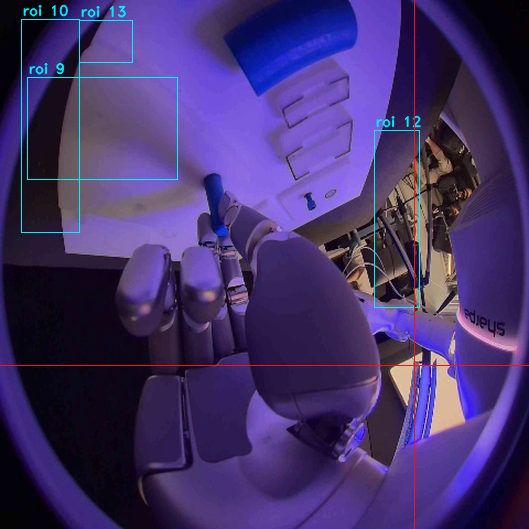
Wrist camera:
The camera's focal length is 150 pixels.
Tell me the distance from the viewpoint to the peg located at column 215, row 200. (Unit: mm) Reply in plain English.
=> 114 millimetres or so.
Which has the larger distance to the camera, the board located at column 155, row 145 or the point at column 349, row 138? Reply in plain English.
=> The more distant is the point at column 349, row 138.
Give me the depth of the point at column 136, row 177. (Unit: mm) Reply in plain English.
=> That's 95 millimetres.
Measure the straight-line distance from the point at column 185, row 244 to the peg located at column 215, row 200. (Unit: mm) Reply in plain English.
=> Straight line: 154 millimetres.
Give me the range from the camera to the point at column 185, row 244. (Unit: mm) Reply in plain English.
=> Maybe 237 millimetres.
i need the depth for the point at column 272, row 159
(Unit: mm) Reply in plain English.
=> Roughly 141 millimetres.
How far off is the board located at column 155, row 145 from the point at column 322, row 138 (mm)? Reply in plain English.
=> That's roughly 139 millimetres.
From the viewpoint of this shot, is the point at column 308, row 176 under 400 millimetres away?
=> yes
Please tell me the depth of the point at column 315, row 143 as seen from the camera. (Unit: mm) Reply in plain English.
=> Estimated at 113 millimetres.
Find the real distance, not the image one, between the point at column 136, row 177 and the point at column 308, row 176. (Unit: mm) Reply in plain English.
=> Best guess: 192 millimetres.
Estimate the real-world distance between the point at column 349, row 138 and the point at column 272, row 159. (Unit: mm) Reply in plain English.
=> It's about 81 millimetres.
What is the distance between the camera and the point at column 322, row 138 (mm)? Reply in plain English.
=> About 108 millimetres.
